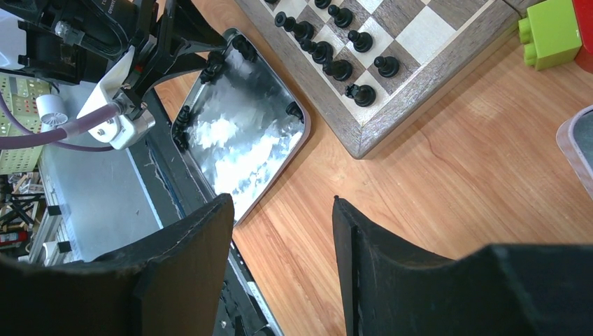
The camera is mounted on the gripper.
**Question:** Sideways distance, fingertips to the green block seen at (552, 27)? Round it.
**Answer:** Around 15 centimetres right.

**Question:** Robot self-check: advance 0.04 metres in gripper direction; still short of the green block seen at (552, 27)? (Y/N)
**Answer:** Y.

